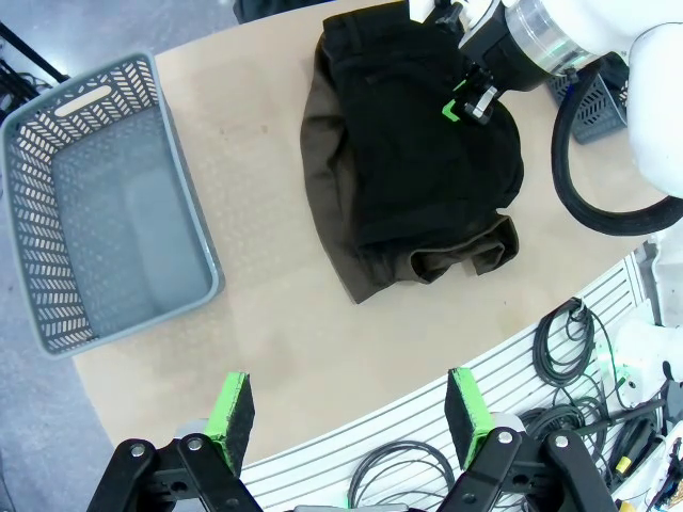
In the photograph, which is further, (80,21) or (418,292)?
(80,21)

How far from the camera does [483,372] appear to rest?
0.668m

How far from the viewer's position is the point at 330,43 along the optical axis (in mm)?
420

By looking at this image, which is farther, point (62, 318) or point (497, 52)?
point (62, 318)

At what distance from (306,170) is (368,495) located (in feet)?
1.852

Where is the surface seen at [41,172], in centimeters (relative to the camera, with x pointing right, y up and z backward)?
(-40.9, 11.7, -40.4)

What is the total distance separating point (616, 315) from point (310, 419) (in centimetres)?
73.3

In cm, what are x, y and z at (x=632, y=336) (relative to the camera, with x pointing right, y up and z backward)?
(66.2, -17.9, -68.7)

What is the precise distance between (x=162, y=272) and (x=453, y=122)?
1.329ft

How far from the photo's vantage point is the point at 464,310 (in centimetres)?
51.9

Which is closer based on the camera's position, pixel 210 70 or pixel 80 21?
pixel 210 70

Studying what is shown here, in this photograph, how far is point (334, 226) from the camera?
48.8cm

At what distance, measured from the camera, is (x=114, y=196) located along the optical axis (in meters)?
0.453

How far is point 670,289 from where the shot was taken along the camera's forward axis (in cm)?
145.8

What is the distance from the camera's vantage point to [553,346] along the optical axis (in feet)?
2.266

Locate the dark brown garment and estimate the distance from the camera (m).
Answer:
[321, 204], 0.489 m

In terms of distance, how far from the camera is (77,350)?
322 millimetres

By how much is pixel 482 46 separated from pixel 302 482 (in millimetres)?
687
